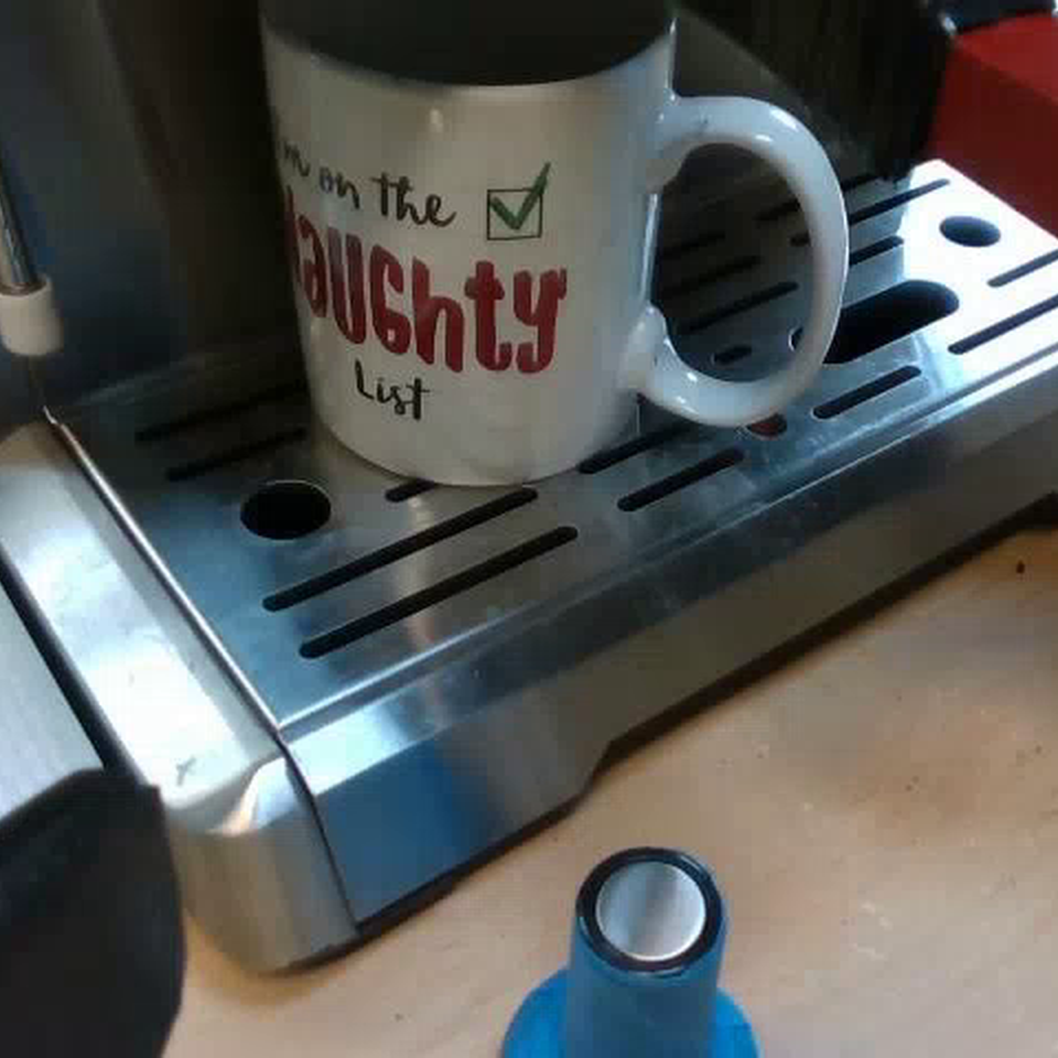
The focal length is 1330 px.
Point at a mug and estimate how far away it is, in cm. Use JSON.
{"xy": [468, 181], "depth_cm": 24.4}
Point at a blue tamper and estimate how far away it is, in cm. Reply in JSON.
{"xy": [635, 992], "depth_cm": 20.4}
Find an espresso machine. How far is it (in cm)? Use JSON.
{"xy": [366, 673], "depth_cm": 25.7}
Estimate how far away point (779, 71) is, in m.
0.18
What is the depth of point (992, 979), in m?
0.28
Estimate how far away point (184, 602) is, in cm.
26.7
